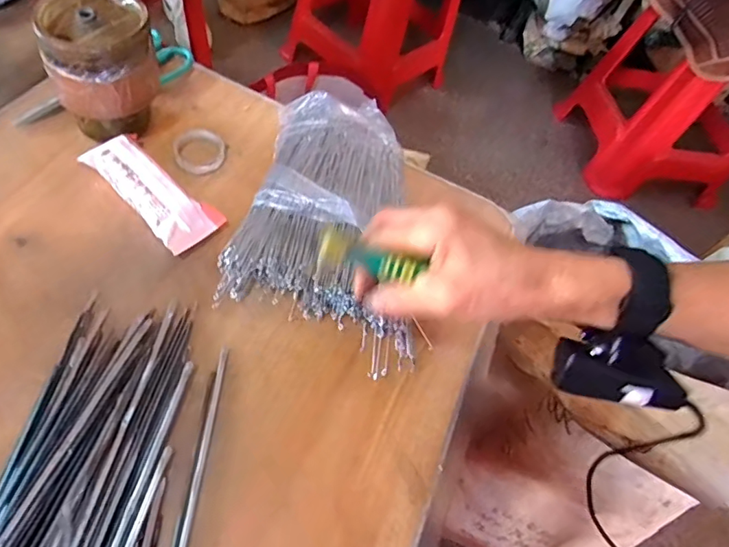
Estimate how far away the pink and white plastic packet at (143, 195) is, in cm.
42.3
